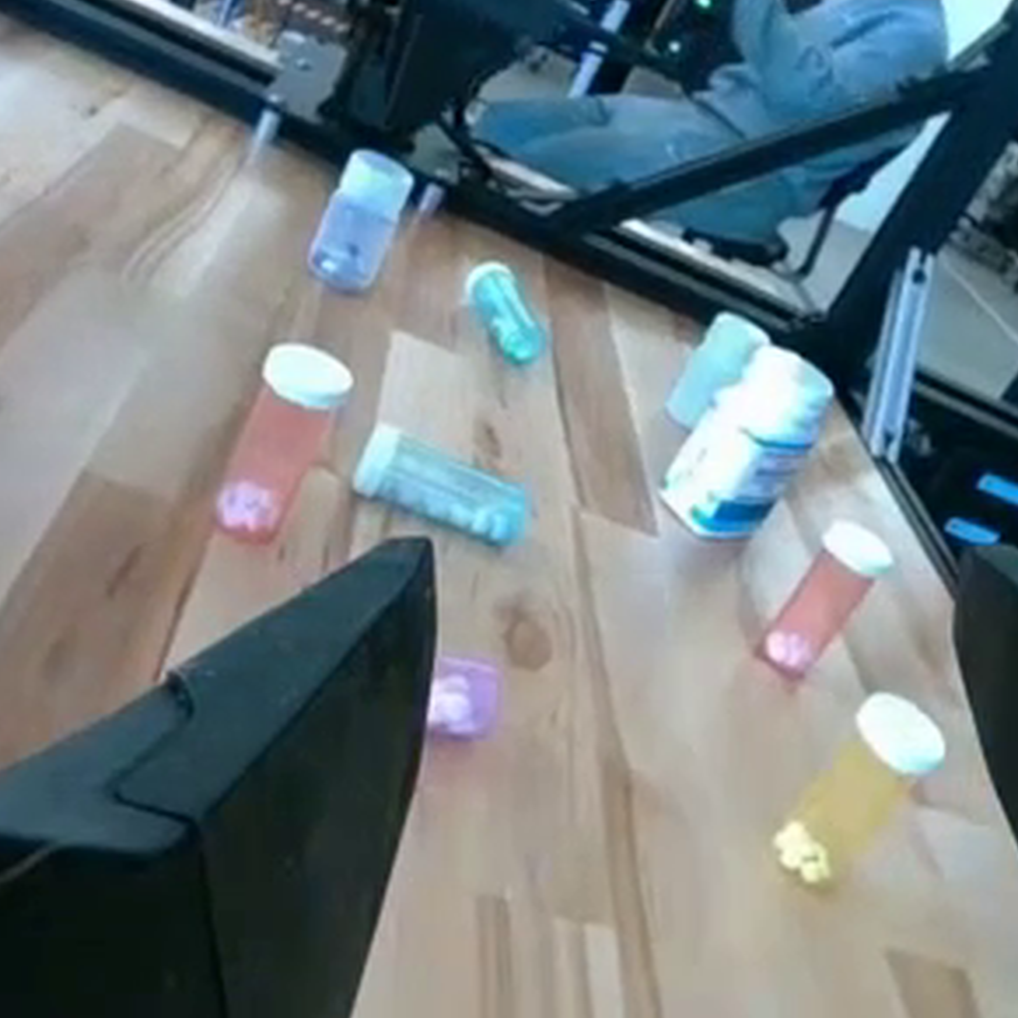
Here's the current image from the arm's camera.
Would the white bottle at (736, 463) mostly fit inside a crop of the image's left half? No.
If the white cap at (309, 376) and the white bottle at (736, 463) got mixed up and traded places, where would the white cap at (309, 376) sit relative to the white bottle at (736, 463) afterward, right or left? Right.
